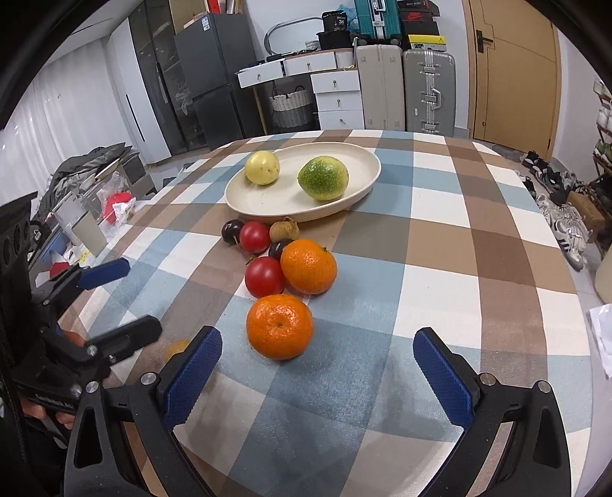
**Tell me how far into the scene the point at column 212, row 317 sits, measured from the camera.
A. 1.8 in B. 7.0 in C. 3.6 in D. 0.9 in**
B.

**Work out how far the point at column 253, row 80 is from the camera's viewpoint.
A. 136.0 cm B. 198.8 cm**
A.

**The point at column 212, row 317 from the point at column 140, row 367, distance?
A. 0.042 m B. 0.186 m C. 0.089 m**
C.

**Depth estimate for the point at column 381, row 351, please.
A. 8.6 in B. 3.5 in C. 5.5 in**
C.

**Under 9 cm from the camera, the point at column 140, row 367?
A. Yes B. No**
B.

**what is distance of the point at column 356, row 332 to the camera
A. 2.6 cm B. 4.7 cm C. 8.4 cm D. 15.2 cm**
D.

